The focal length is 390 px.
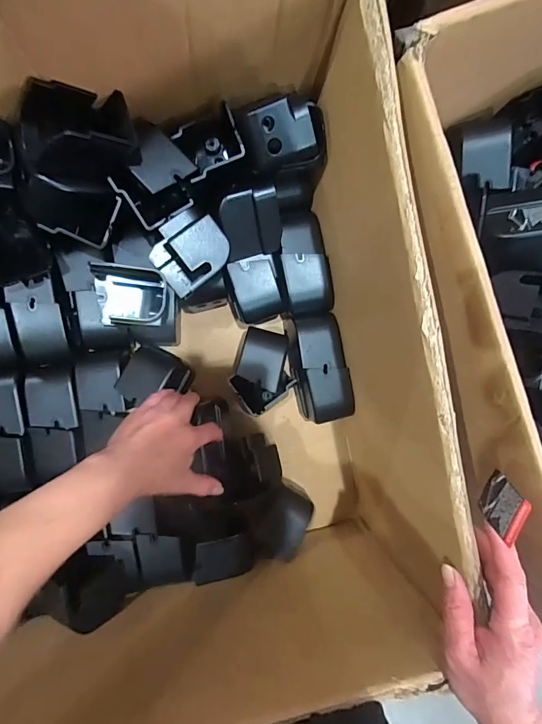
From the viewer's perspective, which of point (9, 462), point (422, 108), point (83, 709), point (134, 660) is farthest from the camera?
point (9, 462)

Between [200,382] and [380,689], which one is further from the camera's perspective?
[200,382]

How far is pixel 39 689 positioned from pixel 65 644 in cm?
5.8

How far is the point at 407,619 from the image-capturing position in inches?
13.88

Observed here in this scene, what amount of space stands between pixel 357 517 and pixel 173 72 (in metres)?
0.55

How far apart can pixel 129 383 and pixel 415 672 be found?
37.6 centimetres

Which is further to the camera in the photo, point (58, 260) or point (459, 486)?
point (58, 260)

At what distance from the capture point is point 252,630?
0.38 metres

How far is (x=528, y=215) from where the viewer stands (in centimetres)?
42.4

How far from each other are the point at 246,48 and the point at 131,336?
0.988ft

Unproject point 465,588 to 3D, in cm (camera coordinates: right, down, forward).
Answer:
(14.6, 16.9, 29.6)

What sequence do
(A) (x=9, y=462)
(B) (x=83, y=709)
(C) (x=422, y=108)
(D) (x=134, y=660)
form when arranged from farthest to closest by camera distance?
1. (A) (x=9, y=462)
2. (D) (x=134, y=660)
3. (B) (x=83, y=709)
4. (C) (x=422, y=108)

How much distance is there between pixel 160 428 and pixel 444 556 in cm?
26.9

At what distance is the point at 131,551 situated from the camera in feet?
1.52

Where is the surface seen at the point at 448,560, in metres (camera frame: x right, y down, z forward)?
(0.143, 0.159, 0.317)

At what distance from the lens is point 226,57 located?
13.15 inches

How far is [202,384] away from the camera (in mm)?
520

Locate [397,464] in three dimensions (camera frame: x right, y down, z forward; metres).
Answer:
(0.126, 0.102, 0.391)

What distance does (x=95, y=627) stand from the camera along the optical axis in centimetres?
42.1

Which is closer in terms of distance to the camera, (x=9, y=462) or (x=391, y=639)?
(x=391, y=639)

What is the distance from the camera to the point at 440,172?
0.29m

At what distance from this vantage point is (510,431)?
31.0cm

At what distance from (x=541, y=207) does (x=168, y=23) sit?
0.40 m
